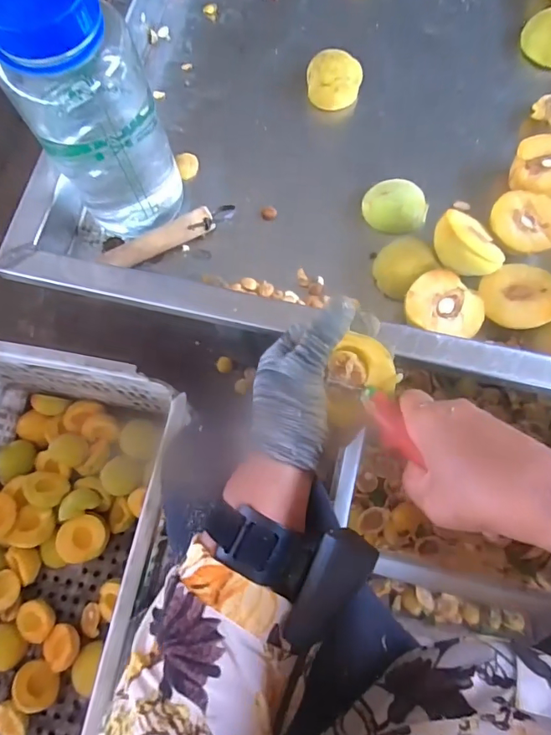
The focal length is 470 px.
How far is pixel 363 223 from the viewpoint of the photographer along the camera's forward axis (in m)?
0.453

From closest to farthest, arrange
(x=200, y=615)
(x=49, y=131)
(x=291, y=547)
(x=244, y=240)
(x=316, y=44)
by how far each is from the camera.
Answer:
(x=200, y=615)
(x=291, y=547)
(x=49, y=131)
(x=244, y=240)
(x=316, y=44)

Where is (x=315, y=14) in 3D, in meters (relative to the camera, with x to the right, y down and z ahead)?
(0.044, -0.386, 0.518)

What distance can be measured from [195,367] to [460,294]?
0.551 metres

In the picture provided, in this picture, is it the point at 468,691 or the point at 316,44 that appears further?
the point at 316,44

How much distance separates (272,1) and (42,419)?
26.24 inches

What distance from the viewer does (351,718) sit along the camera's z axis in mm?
313

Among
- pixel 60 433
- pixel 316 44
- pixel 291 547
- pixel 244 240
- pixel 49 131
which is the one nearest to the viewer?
pixel 291 547

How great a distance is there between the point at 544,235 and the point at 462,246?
0.277ft

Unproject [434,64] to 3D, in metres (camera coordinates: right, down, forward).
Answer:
(0.168, -0.321, 0.502)

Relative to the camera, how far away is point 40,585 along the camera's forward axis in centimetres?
73.2

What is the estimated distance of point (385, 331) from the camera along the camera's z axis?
36.3 centimetres

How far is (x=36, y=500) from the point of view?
2.295 feet

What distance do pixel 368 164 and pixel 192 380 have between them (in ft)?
1.663

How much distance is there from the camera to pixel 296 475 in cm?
30.2

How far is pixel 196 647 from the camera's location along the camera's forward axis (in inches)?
10.17

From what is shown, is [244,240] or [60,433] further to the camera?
[60,433]

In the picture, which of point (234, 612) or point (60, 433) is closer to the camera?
point (234, 612)

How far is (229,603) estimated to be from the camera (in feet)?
0.879

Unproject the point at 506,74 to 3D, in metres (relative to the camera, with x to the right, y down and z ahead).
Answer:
(0.243, -0.309, 0.499)

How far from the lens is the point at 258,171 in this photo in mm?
471

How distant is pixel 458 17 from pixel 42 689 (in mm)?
1004

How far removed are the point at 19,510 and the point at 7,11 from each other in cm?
65.8
